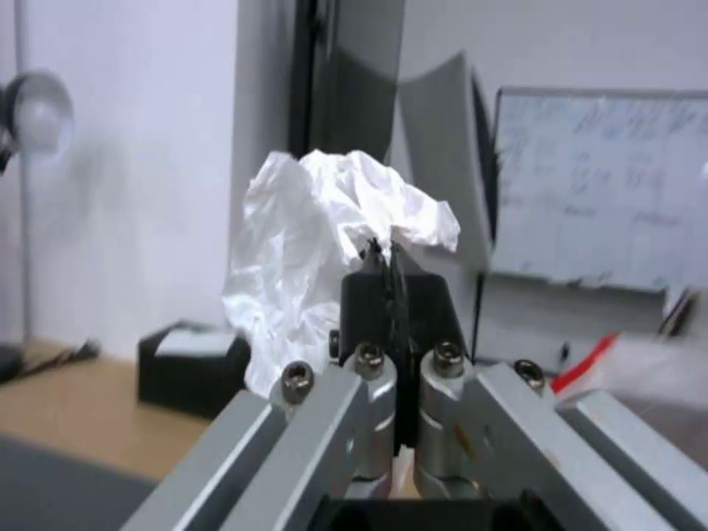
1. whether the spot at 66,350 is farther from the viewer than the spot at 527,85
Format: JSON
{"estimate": false}
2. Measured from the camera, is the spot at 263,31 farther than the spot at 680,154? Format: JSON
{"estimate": false}
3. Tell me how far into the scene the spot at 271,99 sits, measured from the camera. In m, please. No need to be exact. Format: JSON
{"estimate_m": 0.86}
